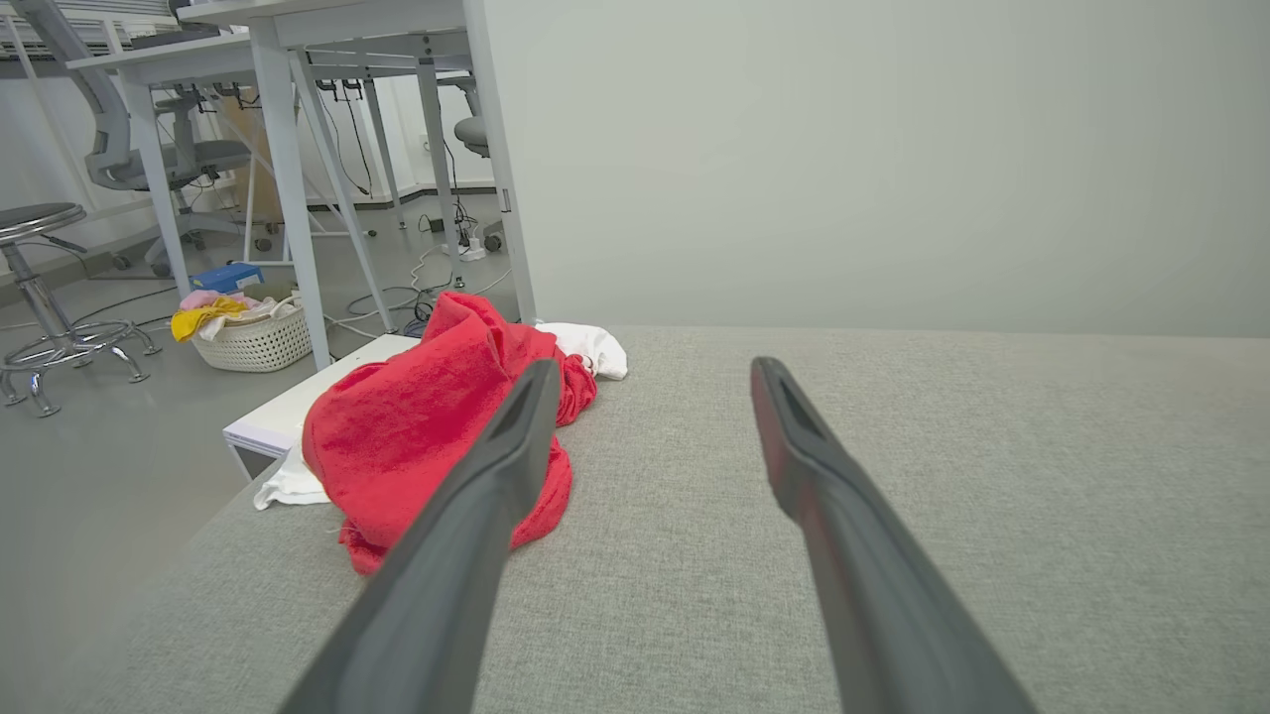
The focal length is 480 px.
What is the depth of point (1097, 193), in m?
0.57
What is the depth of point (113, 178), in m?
1.88
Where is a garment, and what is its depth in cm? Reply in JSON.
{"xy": [416, 426], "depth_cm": 24.9}
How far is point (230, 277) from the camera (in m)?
1.36
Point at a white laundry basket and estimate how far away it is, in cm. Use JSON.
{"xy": [253, 333], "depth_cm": 116.4}
